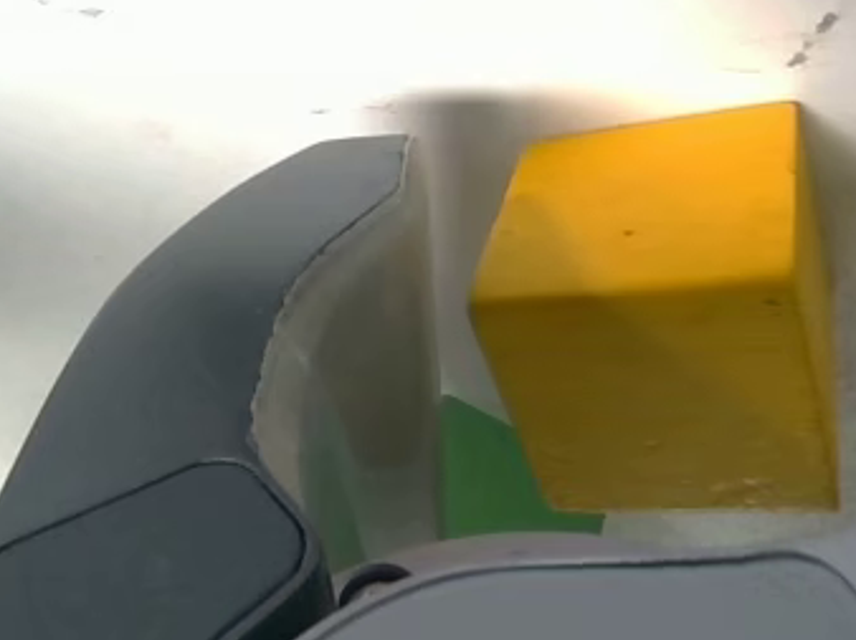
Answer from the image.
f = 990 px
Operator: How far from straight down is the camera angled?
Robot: 46 degrees
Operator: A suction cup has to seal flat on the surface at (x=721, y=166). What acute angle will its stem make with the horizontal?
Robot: 4 degrees
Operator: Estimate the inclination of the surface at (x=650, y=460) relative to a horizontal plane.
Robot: 1 degree
